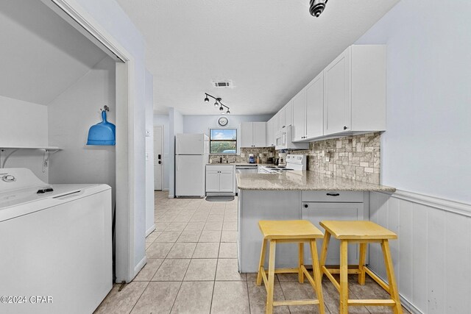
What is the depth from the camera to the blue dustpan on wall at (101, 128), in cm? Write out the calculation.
Opposite edges: (103, 109), (103, 145)
Real size parallel to the image plane ≈ 33.1 cm
Apparent size = 145 − 109 = 36 px
Focal length ≈ 200 px
Distance from the camera = focal length × real size / apparent size = 200 × 33.1 / 36 = 183.9 cm
